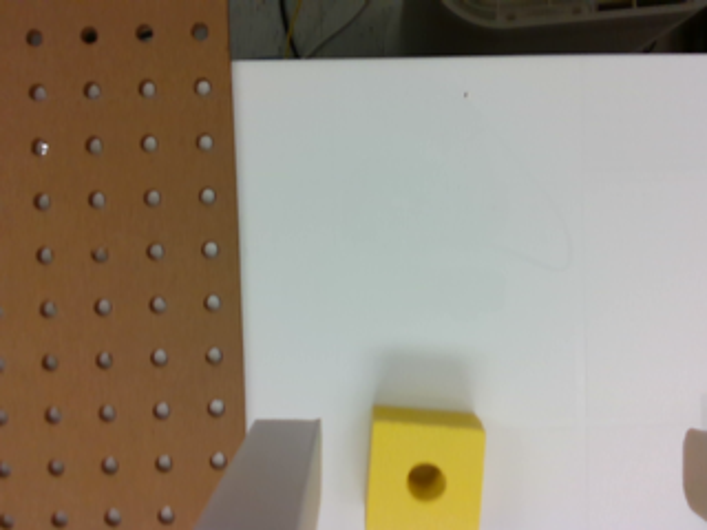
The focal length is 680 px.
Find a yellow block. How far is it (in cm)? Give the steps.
Position in the image: (425, 467)
Opposite edges: (369, 467), (481, 474)
Size in the image = sqrt((481 - 369)^2 + (474 - 467)^2) = 112 px
Real size ≈ 4.8 cm
Distance from the camera = focal length * real size / size in the image = 680 * 4.8 / 112 = 29.1 cm
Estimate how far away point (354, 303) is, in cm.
31.8
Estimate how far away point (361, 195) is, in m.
0.318
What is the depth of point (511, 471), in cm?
31.7
